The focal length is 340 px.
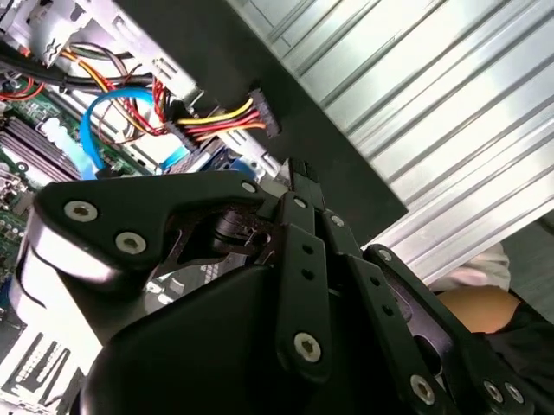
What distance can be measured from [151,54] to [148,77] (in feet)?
0.354

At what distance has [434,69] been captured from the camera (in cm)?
33.3

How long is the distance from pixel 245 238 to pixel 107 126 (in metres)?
0.288

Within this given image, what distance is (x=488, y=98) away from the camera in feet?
1.148

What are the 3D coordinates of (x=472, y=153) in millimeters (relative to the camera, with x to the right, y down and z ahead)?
(221, -59, 382)

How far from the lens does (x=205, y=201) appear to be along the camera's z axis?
0.318 ft

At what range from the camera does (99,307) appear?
68mm

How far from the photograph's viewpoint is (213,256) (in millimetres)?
110

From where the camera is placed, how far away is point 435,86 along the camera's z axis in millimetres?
342

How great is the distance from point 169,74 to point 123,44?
24 millimetres

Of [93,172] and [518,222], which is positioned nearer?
[93,172]

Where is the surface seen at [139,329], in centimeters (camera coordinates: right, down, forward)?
(-2.4, 2.2, 6.1)

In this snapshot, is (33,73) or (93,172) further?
(33,73)

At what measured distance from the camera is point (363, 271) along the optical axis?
9.7cm

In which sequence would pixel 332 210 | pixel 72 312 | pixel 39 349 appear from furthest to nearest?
pixel 39 349
pixel 332 210
pixel 72 312

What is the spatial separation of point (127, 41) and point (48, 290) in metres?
0.129

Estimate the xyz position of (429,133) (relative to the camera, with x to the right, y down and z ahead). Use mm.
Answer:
(166, -78, 368)

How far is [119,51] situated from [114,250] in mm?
305

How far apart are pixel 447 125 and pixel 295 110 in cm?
26.2

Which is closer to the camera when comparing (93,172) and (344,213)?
(93,172)

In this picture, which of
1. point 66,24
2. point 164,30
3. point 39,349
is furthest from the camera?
point 39,349

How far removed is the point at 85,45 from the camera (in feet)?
0.932

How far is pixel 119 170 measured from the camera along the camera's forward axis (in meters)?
0.351
